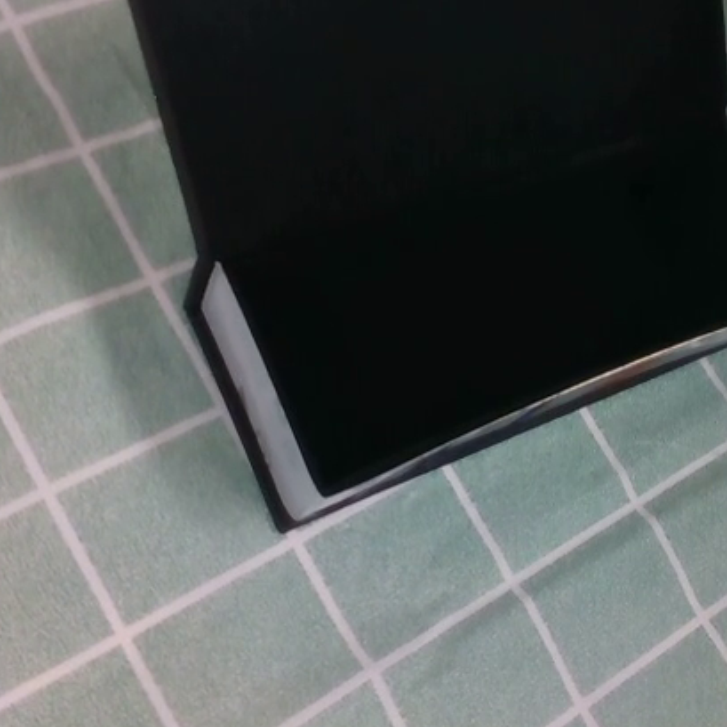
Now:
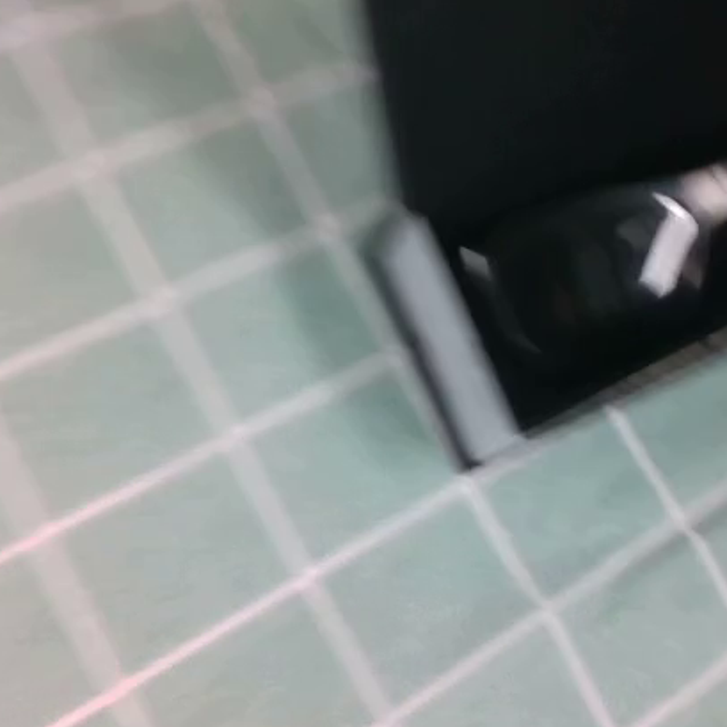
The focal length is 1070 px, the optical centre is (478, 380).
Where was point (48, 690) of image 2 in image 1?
out of view
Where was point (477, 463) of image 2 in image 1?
[301, 520]
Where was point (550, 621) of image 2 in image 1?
[375, 682]
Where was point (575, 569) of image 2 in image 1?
[402, 630]
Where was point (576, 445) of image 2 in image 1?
[409, 503]
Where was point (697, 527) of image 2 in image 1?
[528, 587]
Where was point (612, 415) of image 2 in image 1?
[445, 473]
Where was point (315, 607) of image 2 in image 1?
[130, 665]
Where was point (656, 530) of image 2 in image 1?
[487, 590]
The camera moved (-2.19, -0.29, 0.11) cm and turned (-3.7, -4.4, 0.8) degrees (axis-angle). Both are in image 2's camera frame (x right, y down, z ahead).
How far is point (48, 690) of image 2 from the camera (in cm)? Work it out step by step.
In image 1: out of view, so can't triangulate
Depth: about 23.3 cm
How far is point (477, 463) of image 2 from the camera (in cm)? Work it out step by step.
In image 1: (301, 520)
Lens distortion: small
Without the rotation = (301, 520) rotated by (3.7, 4.4, -0.8) degrees = (387, 451)
Disparity in x = 387 - 477 = -90 px
Pixels from centre = 387 - 478 = -91 px
Depth = (focal length * move right - pixels from centre * move ahead) / disparity = (1070 * (-2.19) - (-91) * 0.11) / (-90) = (-2343.3 - (-10.01)) / (-90) = -2333.29 / (-90) = 25.9 cm
